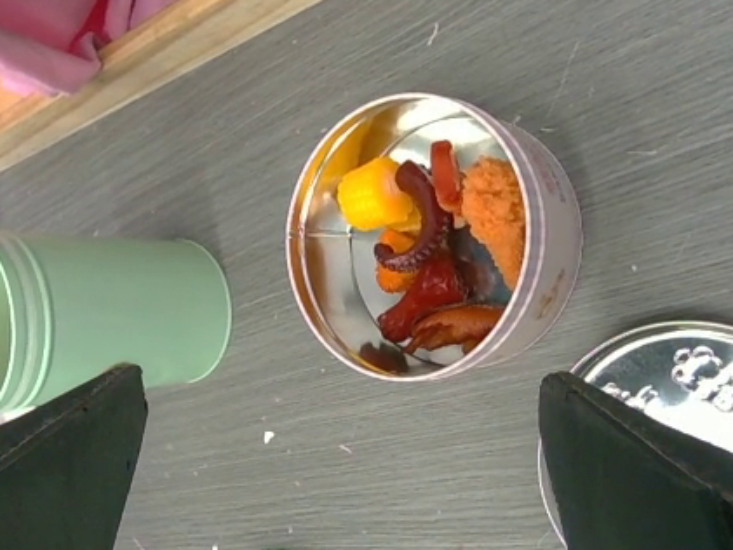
Right or left: which direction should I push the silver lid to widen its gap from the photo's centre line?
(A) left (B) right
Answer: (B)
Could a small leftward step, from the camera's view, help line the gripper up with the silver lid?
(A) yes (B) no
Answer: (B)
